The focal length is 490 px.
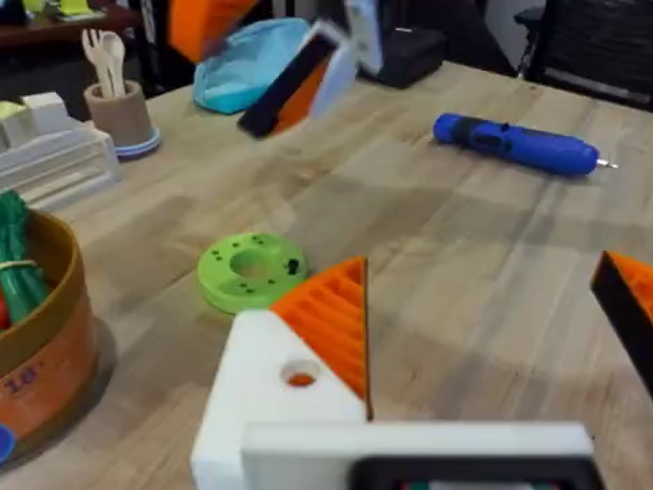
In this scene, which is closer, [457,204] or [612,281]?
[612,281]

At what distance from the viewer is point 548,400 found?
336mm

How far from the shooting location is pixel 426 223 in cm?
50.4

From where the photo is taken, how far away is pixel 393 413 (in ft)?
1.07

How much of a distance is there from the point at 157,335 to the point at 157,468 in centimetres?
10.6

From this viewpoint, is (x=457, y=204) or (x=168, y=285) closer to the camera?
(x=168, y=285)

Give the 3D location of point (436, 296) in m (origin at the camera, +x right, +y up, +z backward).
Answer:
(0.094, -0.044, -0.418)

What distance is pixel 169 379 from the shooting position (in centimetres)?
34.3

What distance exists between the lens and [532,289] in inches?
16.87

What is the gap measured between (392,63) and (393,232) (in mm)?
402

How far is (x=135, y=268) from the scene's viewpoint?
43.2 centimetres

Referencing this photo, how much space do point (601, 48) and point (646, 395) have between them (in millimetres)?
1568

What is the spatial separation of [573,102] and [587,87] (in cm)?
100.0

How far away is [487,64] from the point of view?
1.85 meters

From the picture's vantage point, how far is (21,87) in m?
2.34

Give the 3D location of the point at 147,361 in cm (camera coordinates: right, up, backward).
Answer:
(-12.4, -8.1, -35.5)

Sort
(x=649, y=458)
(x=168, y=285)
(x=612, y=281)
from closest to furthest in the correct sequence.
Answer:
(x=612, y=281), (x=649, y=458), (x=168, y=285)

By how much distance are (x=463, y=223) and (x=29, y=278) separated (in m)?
0.38

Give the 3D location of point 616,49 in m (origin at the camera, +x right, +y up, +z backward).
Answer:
(0.928, 0.623, -1.524)

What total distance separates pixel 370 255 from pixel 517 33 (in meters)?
2.23

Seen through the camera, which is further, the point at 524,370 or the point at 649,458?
the point at 524,370

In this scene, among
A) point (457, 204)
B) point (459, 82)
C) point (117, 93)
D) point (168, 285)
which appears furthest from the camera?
point (459, 82)

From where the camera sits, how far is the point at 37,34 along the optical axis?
1.28m
